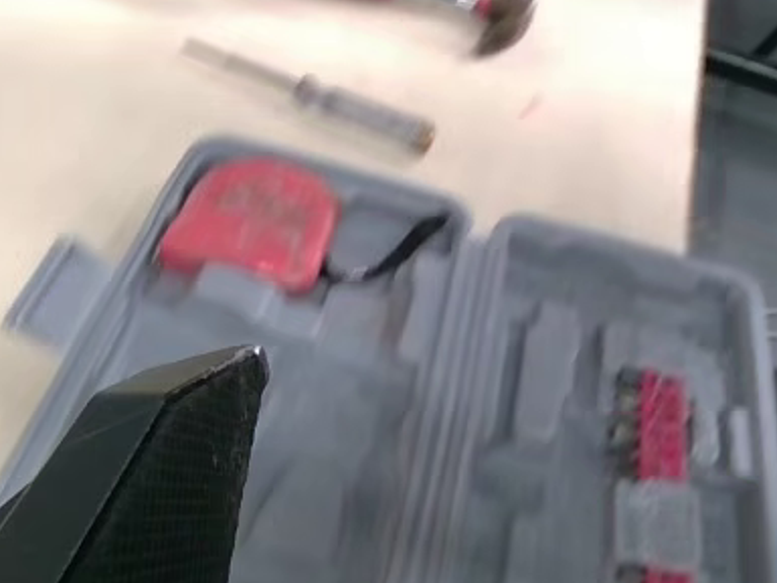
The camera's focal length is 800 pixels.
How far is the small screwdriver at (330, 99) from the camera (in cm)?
40.2
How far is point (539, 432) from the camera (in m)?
0.280
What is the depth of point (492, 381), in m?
0.289
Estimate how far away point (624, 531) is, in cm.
26.4
